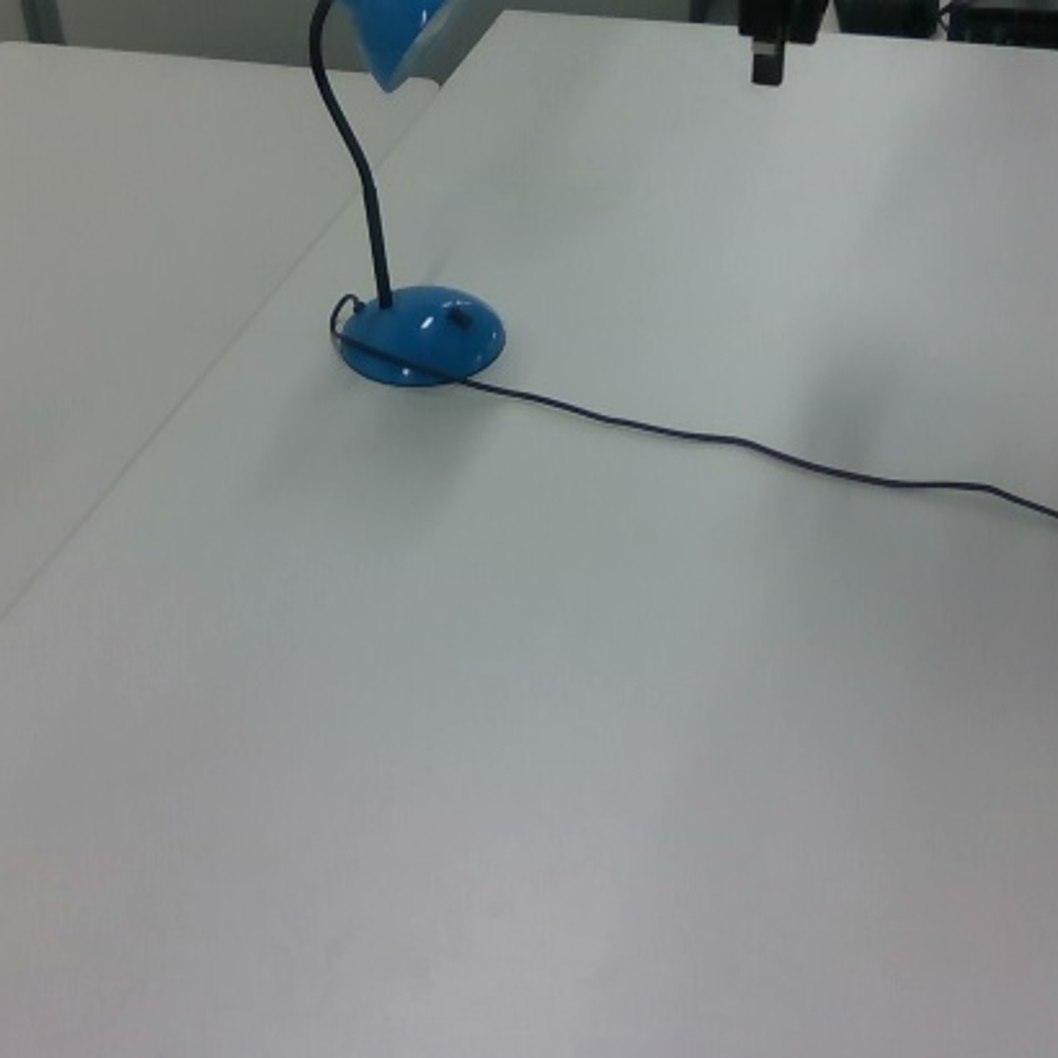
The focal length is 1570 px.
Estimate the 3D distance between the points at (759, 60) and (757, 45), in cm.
1.2
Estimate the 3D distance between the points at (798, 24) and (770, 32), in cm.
11.1
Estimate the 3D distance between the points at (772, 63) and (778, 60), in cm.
0.7
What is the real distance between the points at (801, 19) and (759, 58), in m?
0.085
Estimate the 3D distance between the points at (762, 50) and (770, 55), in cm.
0.7
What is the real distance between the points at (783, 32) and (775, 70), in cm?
3.2
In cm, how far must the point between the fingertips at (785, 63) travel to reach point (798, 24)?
3.9
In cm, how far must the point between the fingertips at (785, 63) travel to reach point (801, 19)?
4.1
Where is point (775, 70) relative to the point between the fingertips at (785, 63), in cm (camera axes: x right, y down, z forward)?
-1.7, 1.5, -3.9
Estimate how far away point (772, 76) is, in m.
1.116
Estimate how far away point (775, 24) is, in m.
1.075
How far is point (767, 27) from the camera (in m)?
1.075
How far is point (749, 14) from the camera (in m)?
1.084
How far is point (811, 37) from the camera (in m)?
1.175
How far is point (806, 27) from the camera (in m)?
1.172
